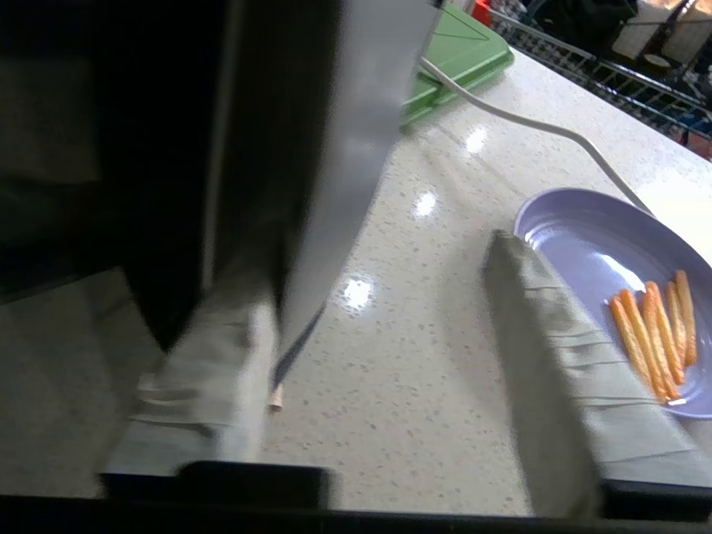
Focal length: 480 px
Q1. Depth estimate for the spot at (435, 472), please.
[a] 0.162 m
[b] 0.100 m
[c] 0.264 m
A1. c

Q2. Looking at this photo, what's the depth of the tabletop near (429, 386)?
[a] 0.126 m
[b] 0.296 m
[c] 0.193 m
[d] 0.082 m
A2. b

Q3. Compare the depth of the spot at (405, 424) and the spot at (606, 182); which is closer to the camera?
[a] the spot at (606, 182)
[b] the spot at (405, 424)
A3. b

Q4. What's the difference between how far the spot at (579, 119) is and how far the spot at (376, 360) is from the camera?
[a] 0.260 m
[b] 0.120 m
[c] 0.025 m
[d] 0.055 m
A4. a

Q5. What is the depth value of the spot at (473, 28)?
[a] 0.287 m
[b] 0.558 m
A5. b

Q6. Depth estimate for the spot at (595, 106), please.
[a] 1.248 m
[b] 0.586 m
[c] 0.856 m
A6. b

